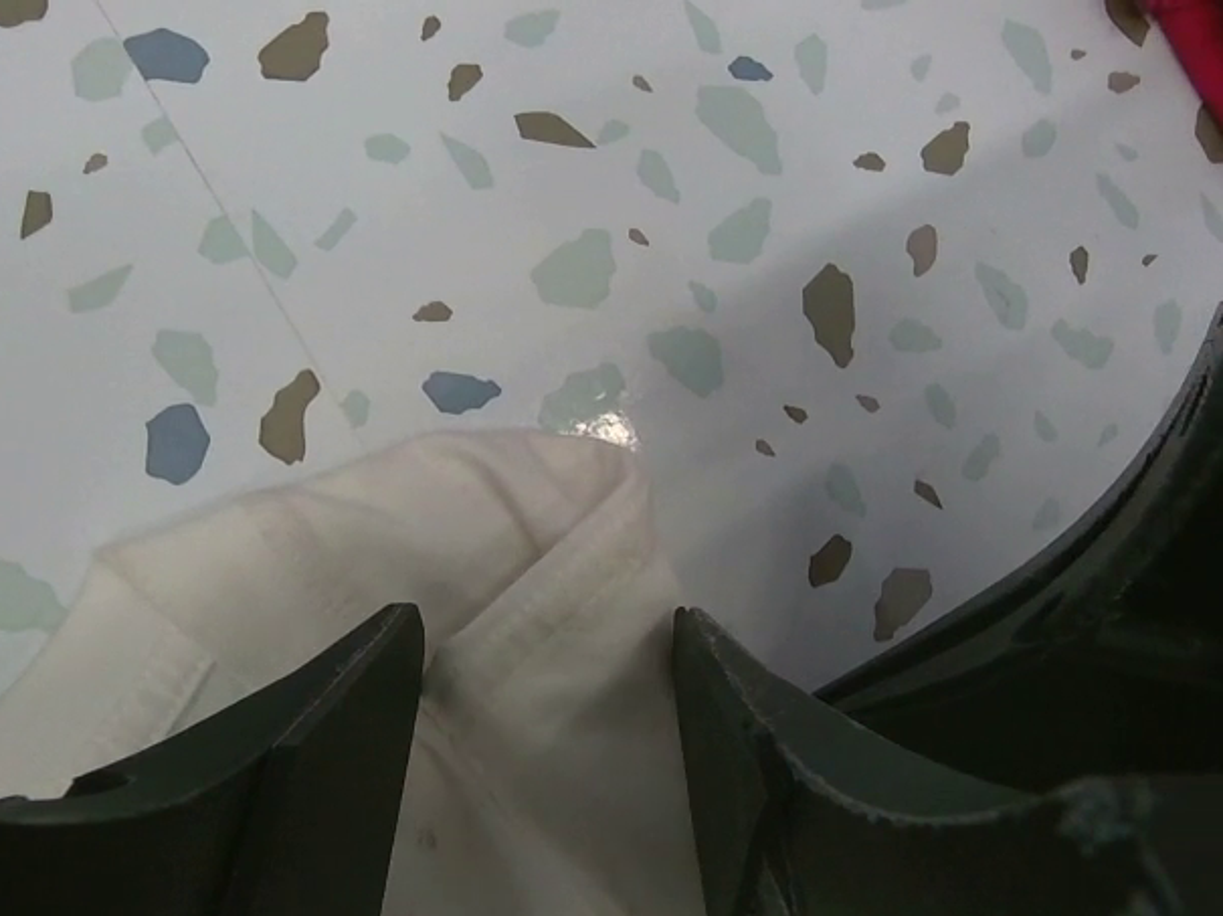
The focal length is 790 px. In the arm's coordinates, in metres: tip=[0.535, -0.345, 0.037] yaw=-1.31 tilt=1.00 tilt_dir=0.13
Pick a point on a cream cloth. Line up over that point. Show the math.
Cream cloth: pixel (516, 607)
Spot straight below the gripper: (545, 622)
Gap right in the image ~ -0.006 m
Gap up in the image ~ 0.003 m
Image right, in the arm's axes = (cos(yaw), sin(yaw)) = (cos(-1.31), sin(-1.31)) = (0.258, -0.966)
Image up, in the arm's axes = (-sin(yaw), cos(yaw)) = (0.966, 0.258)
Move = gap right * image right + gap up * image up = -0.006 * (0.258, -0.966) + 0.003 * (0.966, 0.258) = (0.001, 0.007) m
New position = tip + move = (0.535, -0.345) + (0.001, 0.007) = (0.536, -0.338) m
Distance to move = sqrt(0.001**2 + 0.007**2) = 0.007 m
Lined up to begin with (within 0.02 m)? 0.007 < 0.02, so yes
